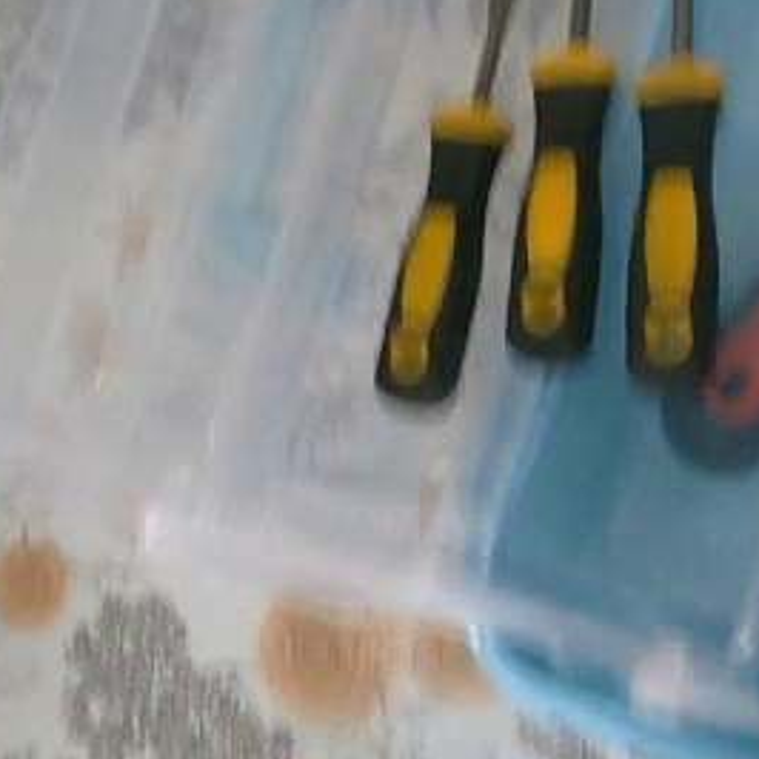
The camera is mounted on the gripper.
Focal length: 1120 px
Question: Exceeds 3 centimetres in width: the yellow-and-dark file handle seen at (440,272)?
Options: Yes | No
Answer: No

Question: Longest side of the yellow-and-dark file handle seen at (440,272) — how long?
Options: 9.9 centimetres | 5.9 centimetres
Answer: 5.9 centimetres

